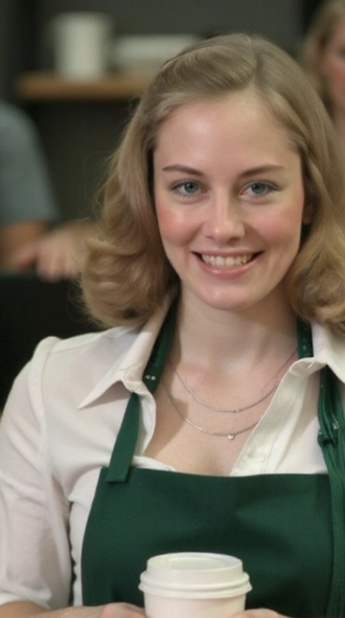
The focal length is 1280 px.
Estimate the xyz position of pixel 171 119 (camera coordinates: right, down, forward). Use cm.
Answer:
(0, -22, 151)

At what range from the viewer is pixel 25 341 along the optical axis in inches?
95.6

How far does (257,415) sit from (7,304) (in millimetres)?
988

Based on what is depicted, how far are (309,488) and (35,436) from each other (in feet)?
1.17

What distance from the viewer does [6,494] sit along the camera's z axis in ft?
5.16

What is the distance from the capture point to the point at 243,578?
1142mm

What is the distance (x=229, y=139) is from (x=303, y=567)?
49 cm

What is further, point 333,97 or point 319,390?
point 333,97

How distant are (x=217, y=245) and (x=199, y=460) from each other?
25cm

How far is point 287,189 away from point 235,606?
540mm

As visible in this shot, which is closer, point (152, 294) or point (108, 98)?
point (152, 294)

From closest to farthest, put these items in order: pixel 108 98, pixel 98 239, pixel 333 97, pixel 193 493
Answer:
pixel 193 493 < pixel 98 239 < pixel 333 97 < pixel 108 98

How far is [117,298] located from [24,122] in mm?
2080

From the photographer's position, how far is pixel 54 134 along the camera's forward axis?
176 inches

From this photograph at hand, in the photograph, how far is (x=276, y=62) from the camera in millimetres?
1549

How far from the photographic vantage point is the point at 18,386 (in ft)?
5.34

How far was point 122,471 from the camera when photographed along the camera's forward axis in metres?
1.47

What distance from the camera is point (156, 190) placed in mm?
1546

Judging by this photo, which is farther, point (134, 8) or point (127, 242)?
point (134, 8)

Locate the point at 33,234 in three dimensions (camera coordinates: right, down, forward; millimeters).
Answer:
(-354, -190, 3280)

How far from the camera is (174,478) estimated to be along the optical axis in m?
1.42

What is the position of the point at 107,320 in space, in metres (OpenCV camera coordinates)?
(-0.08, 0.01, 1.64)

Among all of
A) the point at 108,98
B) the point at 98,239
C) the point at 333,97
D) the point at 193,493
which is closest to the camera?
the point at 193,493
